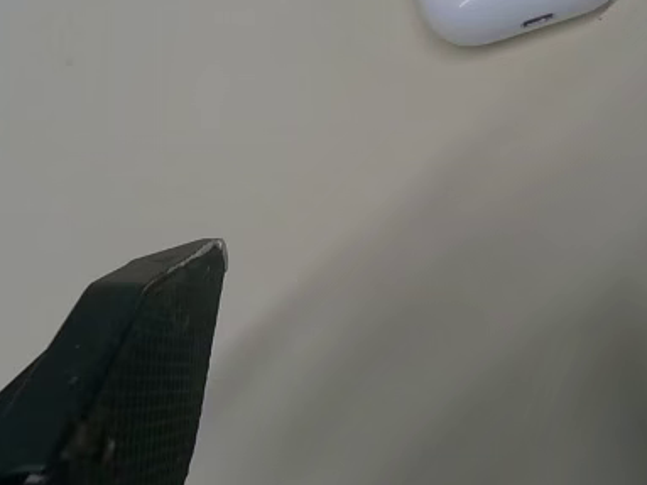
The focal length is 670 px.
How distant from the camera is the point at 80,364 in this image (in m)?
0.07

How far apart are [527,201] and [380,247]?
0.109 ft

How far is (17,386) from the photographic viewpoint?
0.07 m

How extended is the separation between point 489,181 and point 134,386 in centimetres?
9.3

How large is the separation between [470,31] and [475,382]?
0.257ft

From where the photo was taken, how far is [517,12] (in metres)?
0.14

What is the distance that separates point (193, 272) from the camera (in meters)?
0.09

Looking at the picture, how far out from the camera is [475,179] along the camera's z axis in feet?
0.47

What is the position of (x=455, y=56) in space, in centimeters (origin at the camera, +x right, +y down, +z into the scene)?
(3.2, -4.5, 15.5)

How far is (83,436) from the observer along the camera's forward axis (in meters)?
0.06

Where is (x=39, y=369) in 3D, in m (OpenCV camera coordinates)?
(-0.027, 0.012, 0.068)

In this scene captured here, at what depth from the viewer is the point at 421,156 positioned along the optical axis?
149mm

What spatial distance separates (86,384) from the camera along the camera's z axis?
0.212 feet

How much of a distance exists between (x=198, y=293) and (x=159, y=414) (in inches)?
0.80

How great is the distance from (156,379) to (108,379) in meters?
0.01

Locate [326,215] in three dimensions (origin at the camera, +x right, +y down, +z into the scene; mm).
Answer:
(1, -6, 151)

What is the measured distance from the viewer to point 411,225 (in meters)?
0.14
